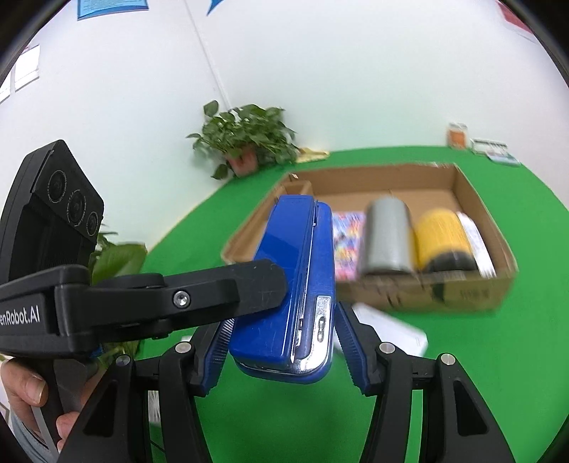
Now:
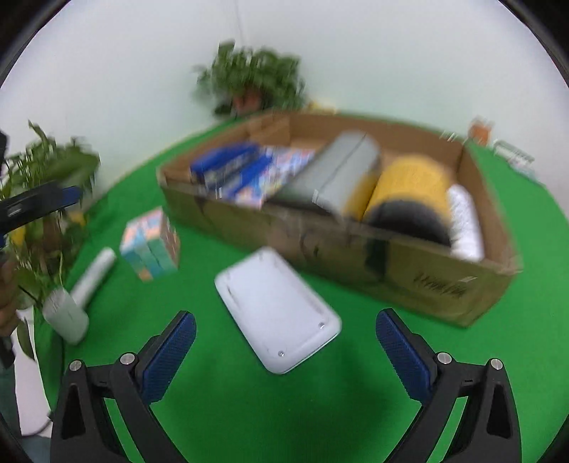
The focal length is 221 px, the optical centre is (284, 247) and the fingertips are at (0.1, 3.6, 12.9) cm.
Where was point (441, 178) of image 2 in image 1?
[455, 218]
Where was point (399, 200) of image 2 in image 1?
[442, 253]
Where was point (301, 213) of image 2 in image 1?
[389, 278]
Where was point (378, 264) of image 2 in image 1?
[438, 294]
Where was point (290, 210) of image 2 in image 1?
[381, 277]
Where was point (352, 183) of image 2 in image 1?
[405, 243]
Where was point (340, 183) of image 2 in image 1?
[400, 247]
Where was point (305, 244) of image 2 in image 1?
[390, 295]
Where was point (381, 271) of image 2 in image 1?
[441, 298]
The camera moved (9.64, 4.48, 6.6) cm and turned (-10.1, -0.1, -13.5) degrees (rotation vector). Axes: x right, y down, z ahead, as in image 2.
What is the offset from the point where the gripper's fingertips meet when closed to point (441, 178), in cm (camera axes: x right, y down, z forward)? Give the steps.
Same point in image 1: (455, 218)
Lens distortion: too large to triangulate
Depth ≈ 15.0 cm
Right of the camera ≈ 13.7 cm
Down from the camera ≈ -6.0 cm
From the fingertips = (right, down, depth) − fingertips = (13.7, -6.0, 15.0) − (0.1, 3.6, 12.9) = (13.6, -9.6, 2.1) cm
Would closing now pinch that exact spot? no
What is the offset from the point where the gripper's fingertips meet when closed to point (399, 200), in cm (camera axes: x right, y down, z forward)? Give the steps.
Same point in image 1: (442, 253)
Lens distortion: too large to triangulate
Depth ≈ 13.7 cm
Right of the camera ≈ 8.0 cm
Down from the camera ≈ -3.3 cm
From the fingertips = (right, down, depth) − fingertips = (8.0, -3.3, 13.7) − (0.1, 3.6, 12.9) = (7.9, -6.9, 0.8) cm
Would closing now pinch that exact spot? no
